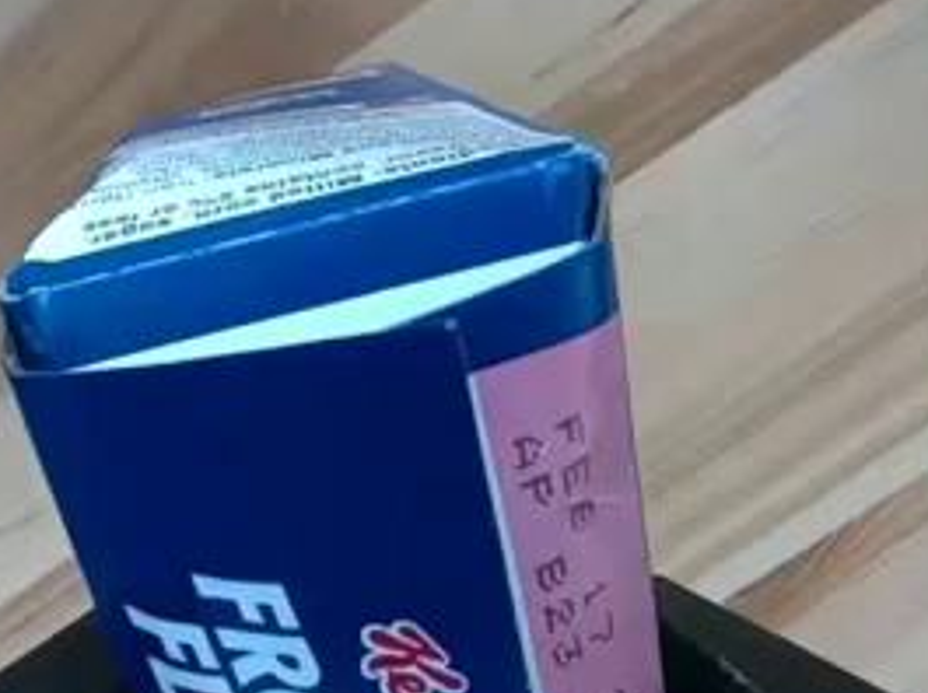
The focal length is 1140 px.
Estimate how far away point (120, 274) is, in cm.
6.8
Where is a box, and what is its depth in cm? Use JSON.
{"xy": [309, 306], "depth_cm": 6.8}
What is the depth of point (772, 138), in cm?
19.7
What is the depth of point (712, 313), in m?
0.209
